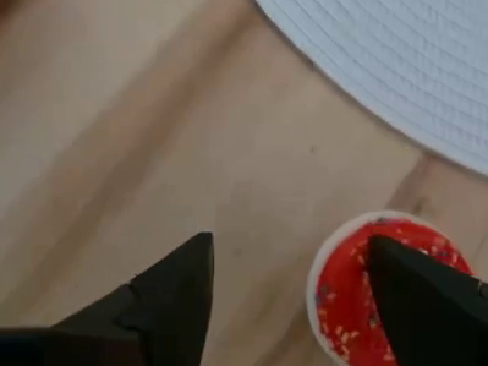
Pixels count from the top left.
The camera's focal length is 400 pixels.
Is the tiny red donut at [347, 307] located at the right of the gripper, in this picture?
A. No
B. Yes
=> B.
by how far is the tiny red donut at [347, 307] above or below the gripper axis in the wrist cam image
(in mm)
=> 13 millimeters down
